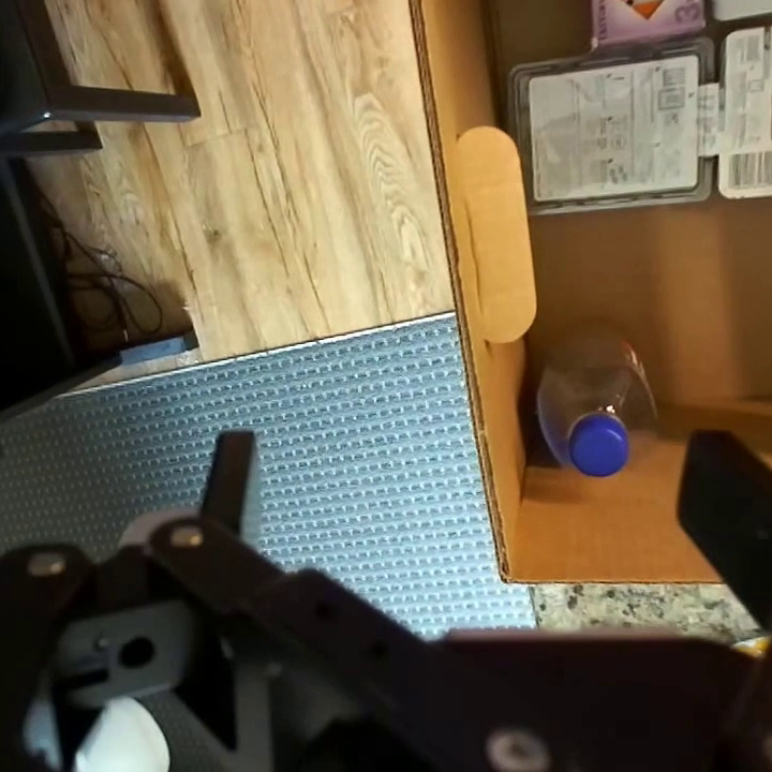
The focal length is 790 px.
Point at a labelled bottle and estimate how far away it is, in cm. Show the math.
Position in the image: (597, 409)
Edge pixels: (538, 421), (648, 384)
Apparent size = sqrt((648 - 538)^2 + (421 - 384)^2) = 116 px
Actual size: about 6.6 cm
Distance from the camera = focal length * actual size / apparent size = 790 * 6.6 / 116 = 44.9 cm
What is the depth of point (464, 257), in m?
0.355
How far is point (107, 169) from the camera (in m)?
1.592
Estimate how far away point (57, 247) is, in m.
1.673
